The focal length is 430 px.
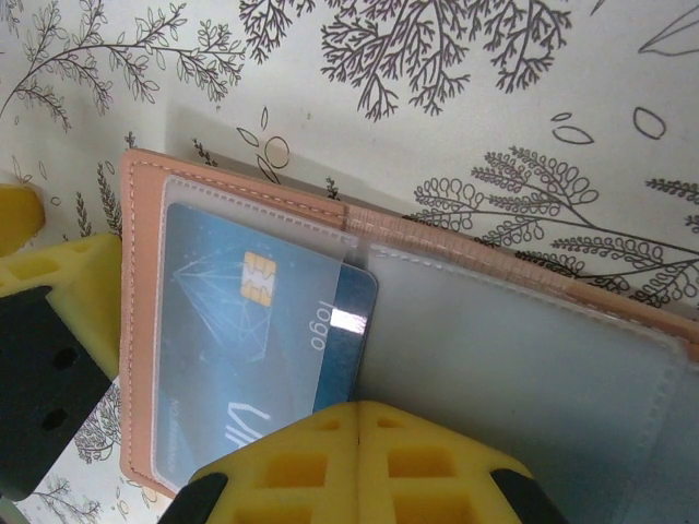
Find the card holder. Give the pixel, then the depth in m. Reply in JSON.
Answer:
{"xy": [140, 328], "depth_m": 0.113}

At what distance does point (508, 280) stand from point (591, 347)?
0.02 metres

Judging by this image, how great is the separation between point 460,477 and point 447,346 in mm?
25

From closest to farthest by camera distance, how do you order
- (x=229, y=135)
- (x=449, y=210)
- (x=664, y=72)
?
(x=664, y=72) < (x=449, y=210) < (x=229, y=135)

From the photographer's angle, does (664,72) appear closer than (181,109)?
Yes

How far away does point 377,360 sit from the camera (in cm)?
8.9

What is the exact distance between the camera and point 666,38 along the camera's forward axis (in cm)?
6.1

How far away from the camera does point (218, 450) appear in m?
0.11

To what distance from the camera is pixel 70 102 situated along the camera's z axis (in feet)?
0.45

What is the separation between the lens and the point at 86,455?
0.18m

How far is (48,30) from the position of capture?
0.445 ft

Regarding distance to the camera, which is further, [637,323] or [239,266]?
[239,266]

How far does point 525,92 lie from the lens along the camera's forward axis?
0.07 m

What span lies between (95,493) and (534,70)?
9.08 inches

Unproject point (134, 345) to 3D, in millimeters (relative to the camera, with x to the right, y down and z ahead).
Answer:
(-59, 23, 115)

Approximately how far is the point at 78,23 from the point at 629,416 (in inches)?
6.75

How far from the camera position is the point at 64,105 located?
0.457 ft

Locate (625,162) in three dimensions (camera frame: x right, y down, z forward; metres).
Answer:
(0.043, -0.016, 0.066)

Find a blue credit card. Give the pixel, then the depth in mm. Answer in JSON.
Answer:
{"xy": [251, 317], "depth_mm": 97}
